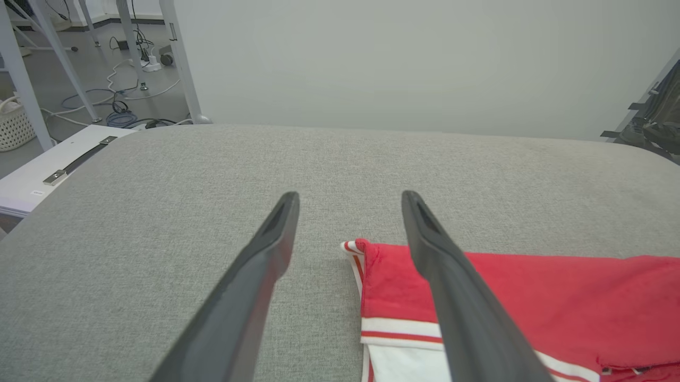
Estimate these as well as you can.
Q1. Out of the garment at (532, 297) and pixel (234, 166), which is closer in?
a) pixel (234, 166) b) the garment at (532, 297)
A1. b)

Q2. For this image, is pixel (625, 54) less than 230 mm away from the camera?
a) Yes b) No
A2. b)

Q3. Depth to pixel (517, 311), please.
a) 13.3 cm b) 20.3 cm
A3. b)

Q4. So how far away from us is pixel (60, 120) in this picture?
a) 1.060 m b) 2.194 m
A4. a)

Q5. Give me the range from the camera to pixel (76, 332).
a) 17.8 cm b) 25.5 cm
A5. a)

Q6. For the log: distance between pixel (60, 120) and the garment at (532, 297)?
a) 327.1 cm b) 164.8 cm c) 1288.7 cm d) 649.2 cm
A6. b)

